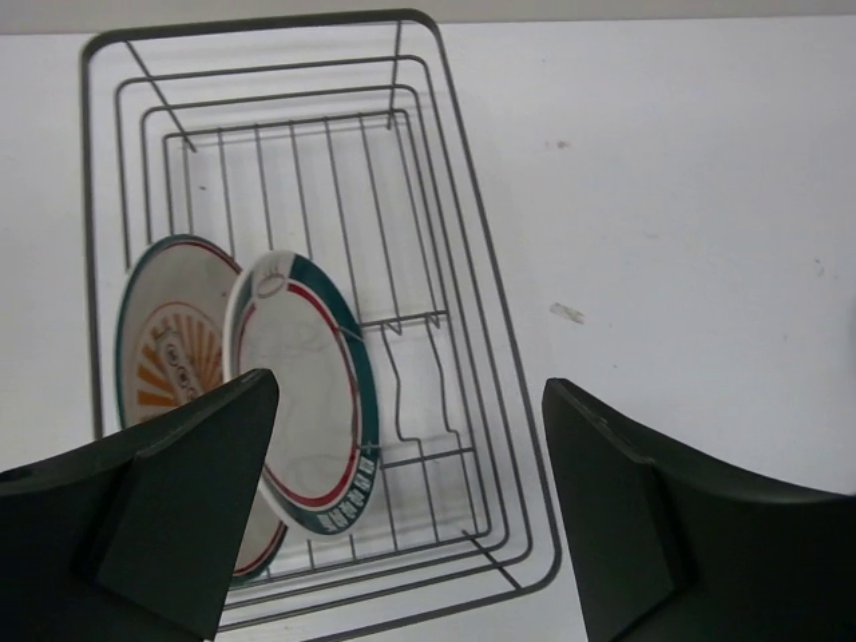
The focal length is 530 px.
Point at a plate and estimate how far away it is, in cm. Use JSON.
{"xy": [292, 327], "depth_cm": 33.9}
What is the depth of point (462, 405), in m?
0.427
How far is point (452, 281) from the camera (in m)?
0.452
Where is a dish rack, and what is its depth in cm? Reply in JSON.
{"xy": [308, 134], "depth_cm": 47.5}
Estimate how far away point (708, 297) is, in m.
0.473
